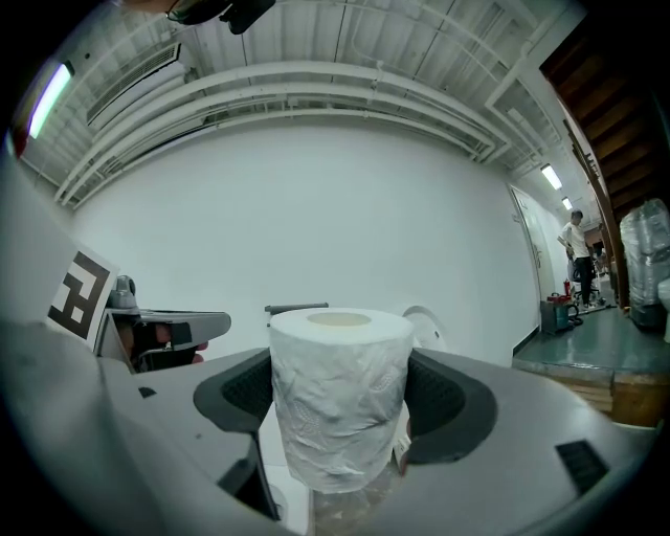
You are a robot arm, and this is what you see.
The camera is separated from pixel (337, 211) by 944 mm.
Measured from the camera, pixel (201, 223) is 805 mm away.
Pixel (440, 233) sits 1034 mm from the camera.
